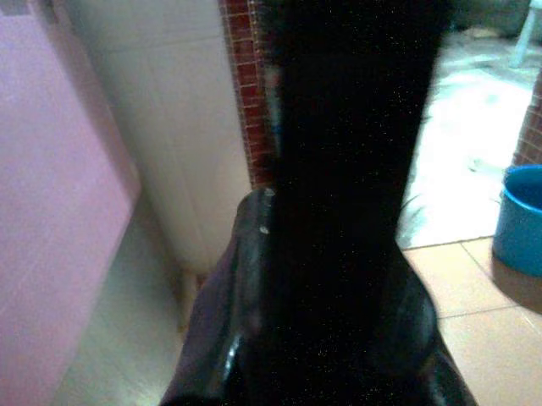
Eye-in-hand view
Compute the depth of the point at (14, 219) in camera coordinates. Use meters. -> Close to 0.408 m.
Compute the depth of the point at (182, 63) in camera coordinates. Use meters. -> Close to 0.795 m.
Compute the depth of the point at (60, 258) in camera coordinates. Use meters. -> Close to 0.475 m.
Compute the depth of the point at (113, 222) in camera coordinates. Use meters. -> Close to 0.637 m.
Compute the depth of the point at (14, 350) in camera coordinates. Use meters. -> Close to 0.375 m.
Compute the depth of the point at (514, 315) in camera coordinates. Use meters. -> Close to 0.941 m.
